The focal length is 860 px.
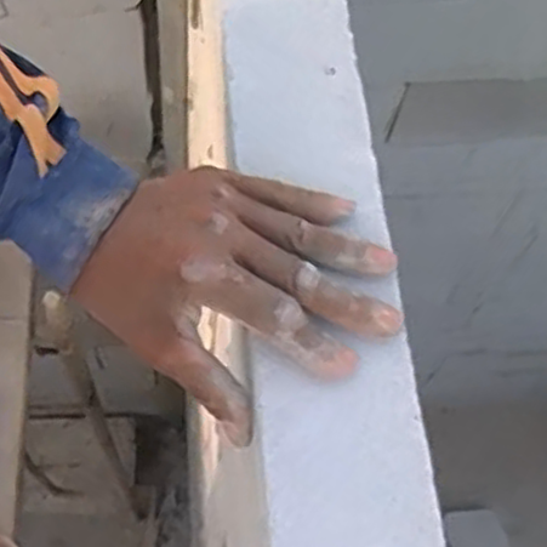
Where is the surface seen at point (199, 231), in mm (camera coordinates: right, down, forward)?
(-33, -19, 381)

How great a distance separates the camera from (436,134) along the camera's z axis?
1.770 m

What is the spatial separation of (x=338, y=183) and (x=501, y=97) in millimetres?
1323

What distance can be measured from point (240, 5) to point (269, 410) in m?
0.247

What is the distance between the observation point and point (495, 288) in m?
2.519

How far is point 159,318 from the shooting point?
0.400m

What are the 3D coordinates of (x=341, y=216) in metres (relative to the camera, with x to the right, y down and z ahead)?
(0.034, -0.029, 0.437)

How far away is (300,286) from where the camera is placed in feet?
1.304

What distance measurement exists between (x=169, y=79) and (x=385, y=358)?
3.356ft

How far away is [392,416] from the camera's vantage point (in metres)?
0.402

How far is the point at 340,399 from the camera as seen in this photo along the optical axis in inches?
15.79

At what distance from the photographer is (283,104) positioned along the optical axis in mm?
476

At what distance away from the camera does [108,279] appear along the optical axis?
15.60 inches

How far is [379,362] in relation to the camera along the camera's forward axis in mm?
410

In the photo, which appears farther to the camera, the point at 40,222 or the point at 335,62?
the point at 335,62

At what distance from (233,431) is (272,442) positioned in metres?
0.034

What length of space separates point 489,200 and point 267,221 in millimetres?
1726

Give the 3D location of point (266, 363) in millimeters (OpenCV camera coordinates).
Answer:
(-4, 42, 406)

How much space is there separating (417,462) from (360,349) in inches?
2.20
